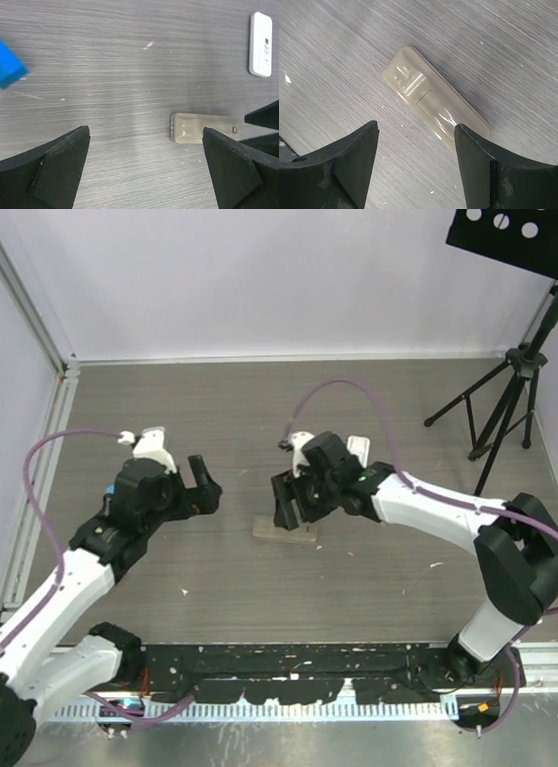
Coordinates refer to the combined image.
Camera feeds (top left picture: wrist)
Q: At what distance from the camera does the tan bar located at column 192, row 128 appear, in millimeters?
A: 308 millimeters.
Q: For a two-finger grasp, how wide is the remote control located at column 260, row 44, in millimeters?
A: 45 millimeters.
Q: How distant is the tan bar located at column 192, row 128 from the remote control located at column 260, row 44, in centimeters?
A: 23.6 centimeters.
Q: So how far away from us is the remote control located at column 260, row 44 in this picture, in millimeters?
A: 385 millimeters.
